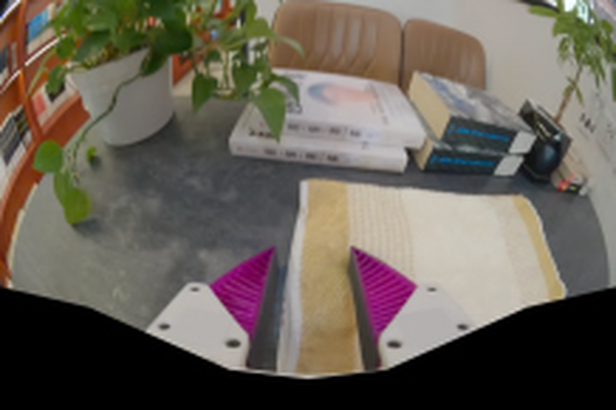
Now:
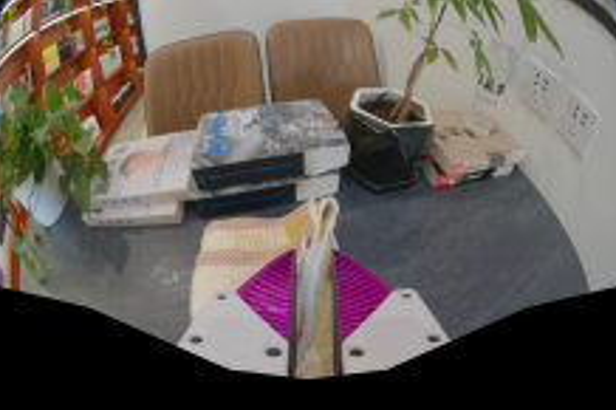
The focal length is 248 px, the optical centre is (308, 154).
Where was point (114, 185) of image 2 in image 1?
[309, 108]
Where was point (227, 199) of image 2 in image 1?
[458, 156]
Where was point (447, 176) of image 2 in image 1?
[564, 182]
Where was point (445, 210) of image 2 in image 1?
[563, 206]
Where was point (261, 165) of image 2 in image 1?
[495, 132]
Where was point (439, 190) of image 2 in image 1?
[558, 192]
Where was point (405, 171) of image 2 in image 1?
[551, 169]
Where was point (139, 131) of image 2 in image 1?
hidden
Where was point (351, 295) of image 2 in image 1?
on the gripper
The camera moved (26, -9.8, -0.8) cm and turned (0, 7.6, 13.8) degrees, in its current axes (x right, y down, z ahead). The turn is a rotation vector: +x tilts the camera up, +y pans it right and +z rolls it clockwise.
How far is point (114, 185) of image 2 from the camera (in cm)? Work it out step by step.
Match in image 1: (309, 108)
Lens distortion: too large to triangulate
Depth by eye ≈ 29.9 cm
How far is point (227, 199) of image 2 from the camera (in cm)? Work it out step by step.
Match in image 1: (458, 156)
Lens distortion: too large to triangulate
Depth by eye ≈ 31.4 cm
